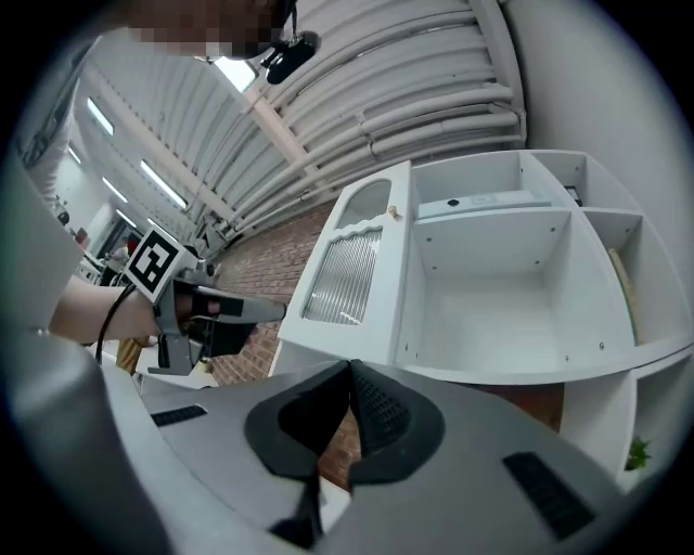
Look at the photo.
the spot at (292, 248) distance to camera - 1.43 m.
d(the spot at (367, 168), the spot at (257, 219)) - 1.74 m.
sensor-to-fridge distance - Not in frame.
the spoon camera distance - No spoon visible.
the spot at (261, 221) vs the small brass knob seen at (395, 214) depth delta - 1.72 m.
